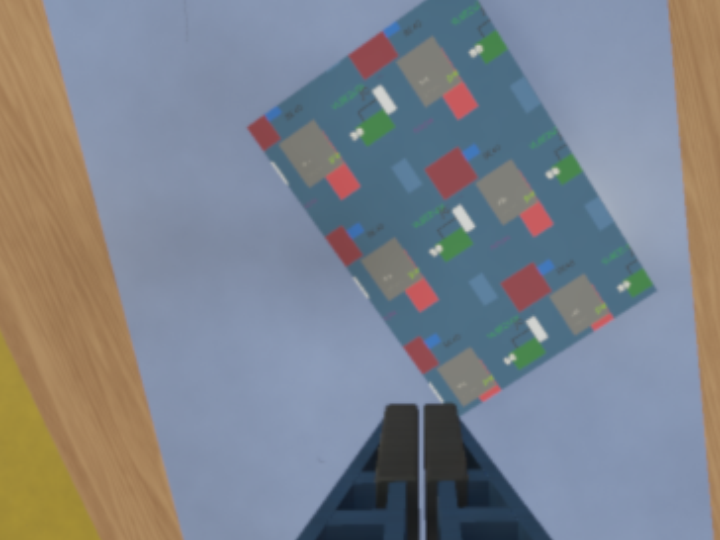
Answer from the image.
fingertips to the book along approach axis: 11.6 centimetres
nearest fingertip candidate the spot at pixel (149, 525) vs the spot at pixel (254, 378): The spot at pixel (254, 378)
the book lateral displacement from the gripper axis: 1.7 centimetres right
